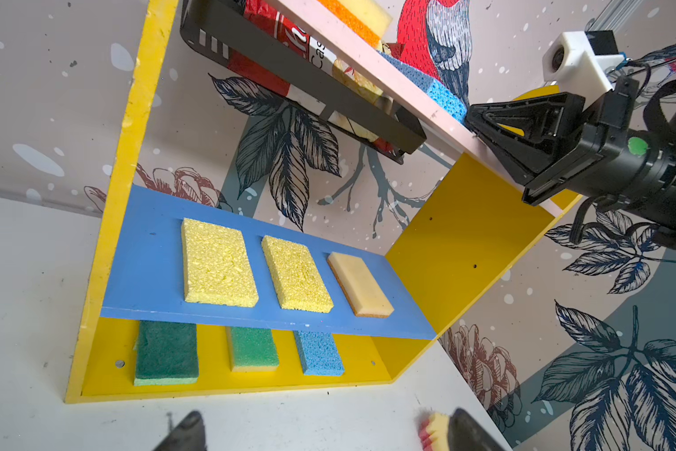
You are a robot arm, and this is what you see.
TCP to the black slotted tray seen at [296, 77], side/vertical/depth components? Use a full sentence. Measured from the fingertips in the gripper frame, the black slotted tray seen at [296, 77] lies 3.6 centimetres left, 9.9 centimetres up and 38.7 centimetres forward.
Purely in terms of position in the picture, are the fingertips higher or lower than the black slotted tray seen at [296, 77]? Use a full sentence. In the picture, the fingertips appear lower than the black slotted tray seen at [296, 77].
